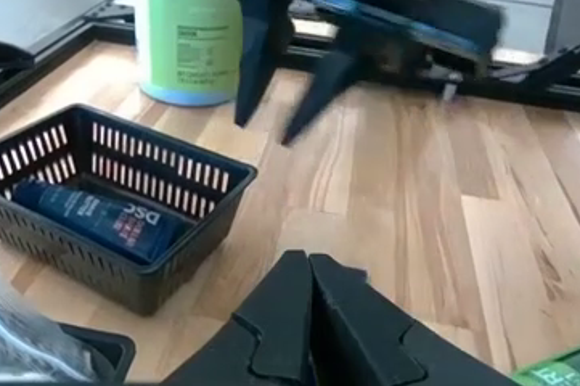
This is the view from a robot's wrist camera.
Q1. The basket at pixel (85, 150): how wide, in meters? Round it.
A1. 0.11 meters.

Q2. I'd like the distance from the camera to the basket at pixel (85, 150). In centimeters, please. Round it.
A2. 38 centimeters.

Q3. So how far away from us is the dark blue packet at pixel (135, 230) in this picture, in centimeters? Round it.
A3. 31 centimeters.

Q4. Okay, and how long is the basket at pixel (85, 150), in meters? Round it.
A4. 0.15 meters.

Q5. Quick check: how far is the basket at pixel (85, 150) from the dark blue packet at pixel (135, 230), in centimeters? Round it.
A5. 10 centimeters.

